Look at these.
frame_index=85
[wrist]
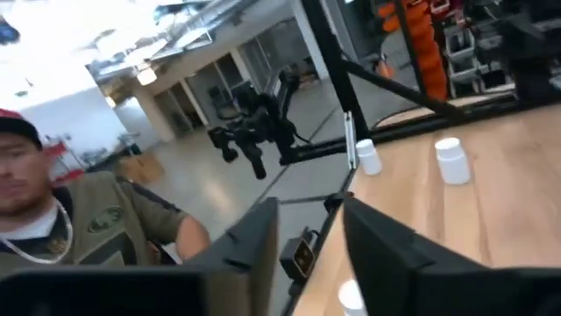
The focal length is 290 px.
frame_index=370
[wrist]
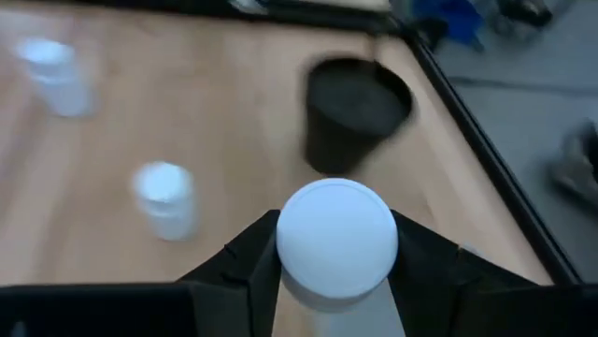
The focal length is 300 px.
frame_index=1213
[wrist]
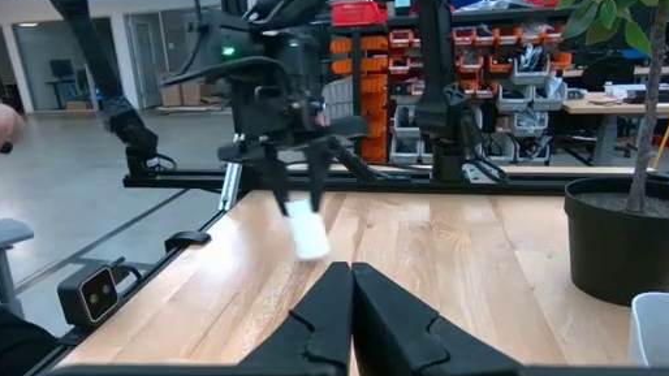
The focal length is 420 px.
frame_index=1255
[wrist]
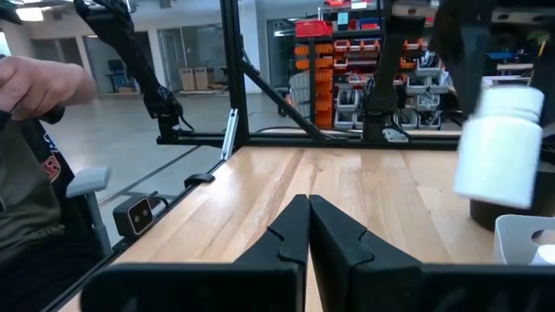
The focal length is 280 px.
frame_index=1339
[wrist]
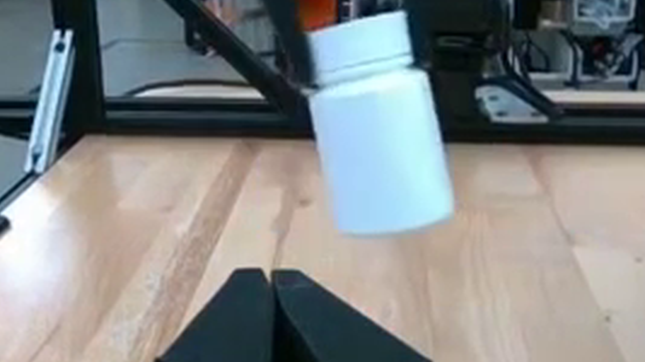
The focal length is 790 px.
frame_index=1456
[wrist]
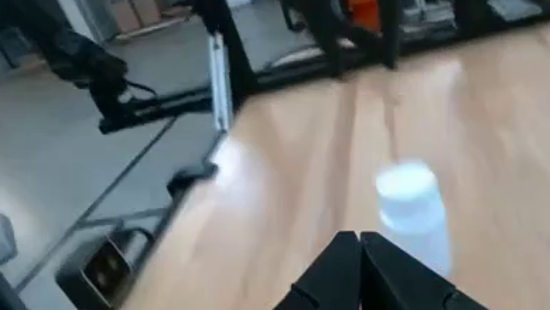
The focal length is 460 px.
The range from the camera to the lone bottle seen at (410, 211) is 0.26 m.
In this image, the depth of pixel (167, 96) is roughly 0.79 m.
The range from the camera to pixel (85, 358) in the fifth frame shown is 0.41 m.
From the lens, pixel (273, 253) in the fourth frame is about 0.06 m away.
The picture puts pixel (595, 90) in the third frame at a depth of 2.59 m.
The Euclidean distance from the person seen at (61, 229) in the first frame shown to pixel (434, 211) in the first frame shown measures 0.67 m.
